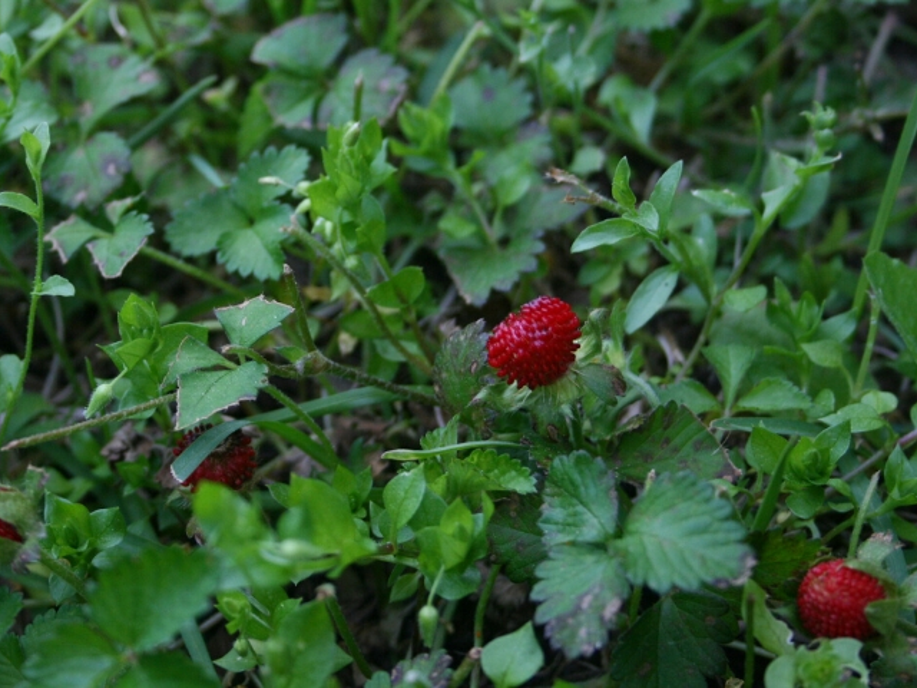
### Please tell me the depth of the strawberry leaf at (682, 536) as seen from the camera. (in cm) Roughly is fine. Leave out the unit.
16

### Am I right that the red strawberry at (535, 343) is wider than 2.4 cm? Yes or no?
no

